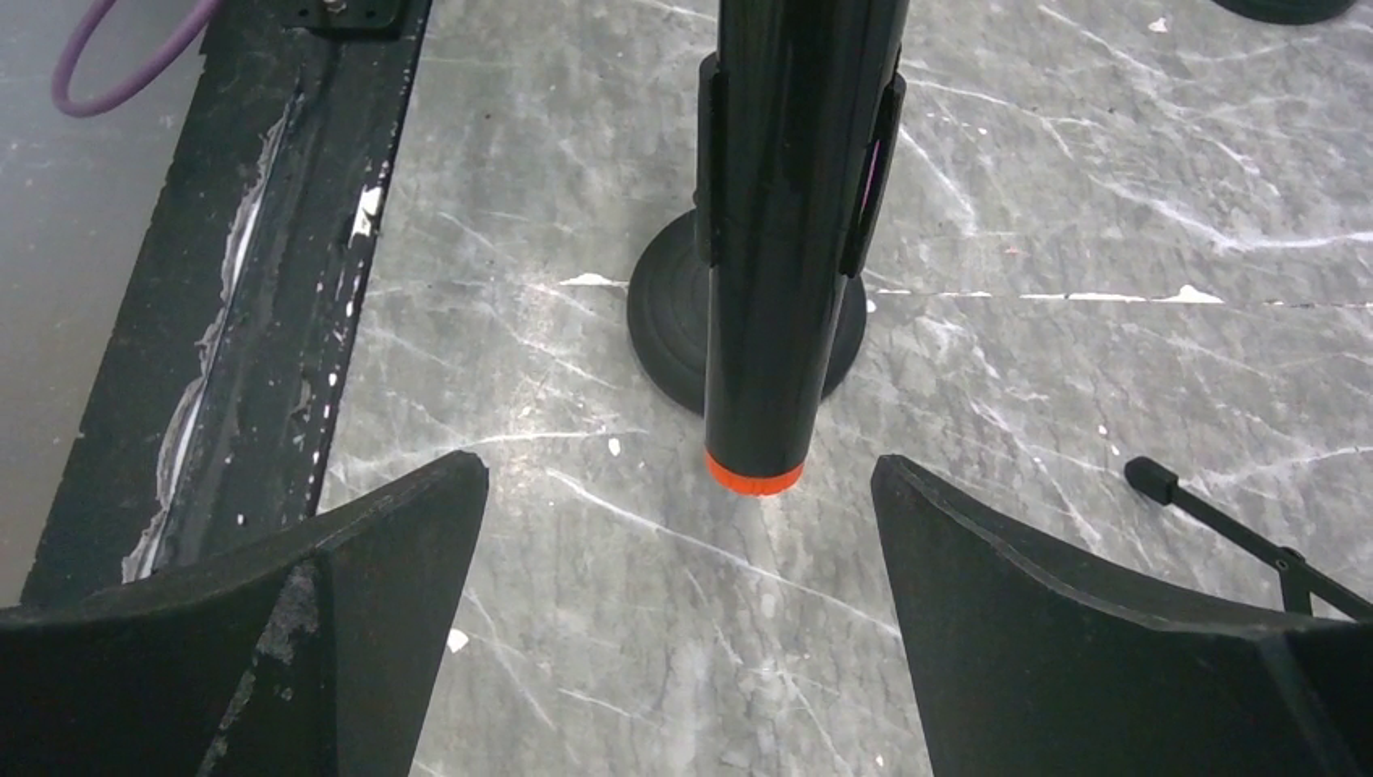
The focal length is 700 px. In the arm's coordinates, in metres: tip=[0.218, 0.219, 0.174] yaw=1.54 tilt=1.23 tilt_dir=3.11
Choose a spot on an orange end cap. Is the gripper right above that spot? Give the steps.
Orange end cap: pixel (755, 486)
Going straight down, the gripper lands at: (690, 566)
Gap right in the image ≈ 0.023 m
Gap up in the image ≈ 0.011 m
Image right, in the arm's axes = (cos(yaw), sin(yaw)) = (cos(1.54), sin(1.54)) = (0.031, 1.000)
Image up, in the arm's axes = (-sin(yaw), cos(yaw)) = (-1.000, 0.031)
Move = gap right × image right + gap up × image up = 0.023 × (0.031, 1.000) + 0.011 × (-1.000, 0.031) = (-0.010, 0.023) m
Target = tip + move = (0.218, 0.219) + (-0.010, 0.023) = (0.208, 0.242) m
Distance to move = √((-0.010)² + 0.023²) = 0.025 m
Lined up (within 0.02 m)? 0.025 ≥ 0.02, so no
